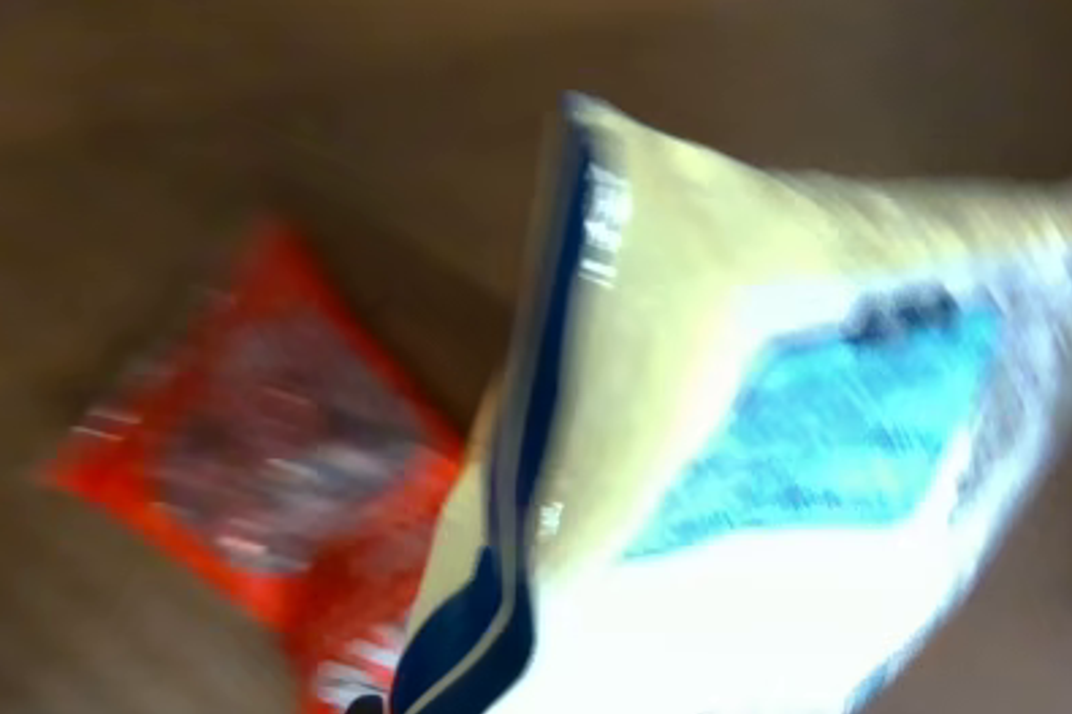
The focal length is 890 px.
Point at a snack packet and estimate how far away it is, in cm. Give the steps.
Pixel: (270, 452)
Edge pixels: (169, 352), (405, 611)
Apparent span = sqrt((405 - 169)**2 + (611 - 352)**2) = 350 px
Physical span ~ 11.1 cm
Depth = focal length * physical span / apparent span = 890 * 11.1 / 350 = 28.2 cm
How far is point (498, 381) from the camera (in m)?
0.28
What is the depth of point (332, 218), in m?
0.29
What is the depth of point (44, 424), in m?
0.33
